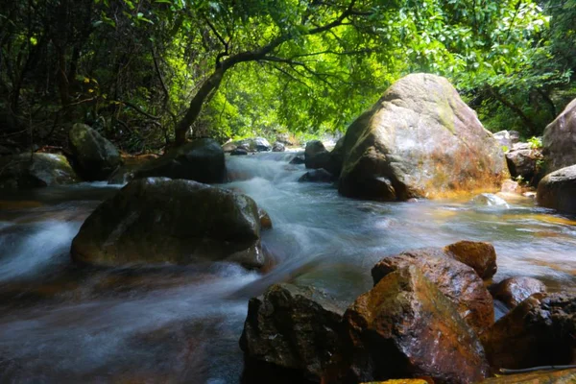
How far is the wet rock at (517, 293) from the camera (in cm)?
247.1
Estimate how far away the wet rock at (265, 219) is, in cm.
467.2
